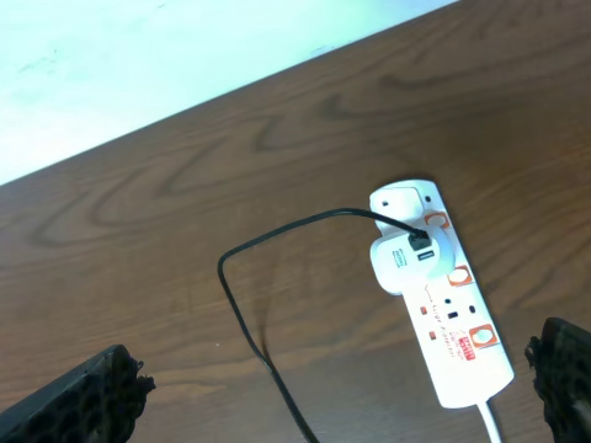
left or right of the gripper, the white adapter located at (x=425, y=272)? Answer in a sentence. From the hand's current position, the white adapter located at (x=425, y=272) is to the right.
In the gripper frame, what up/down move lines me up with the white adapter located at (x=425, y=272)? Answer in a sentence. The TCP, moving up or down in the tool frame to center on the white adapter located at (x=425, y=272), needs to go 10.5 cm down.
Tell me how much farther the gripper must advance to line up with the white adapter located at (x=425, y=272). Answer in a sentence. The forward distance from the fingertips along the approach axis to the white adapter located at (x=425, y=272) is 21.0 cm.
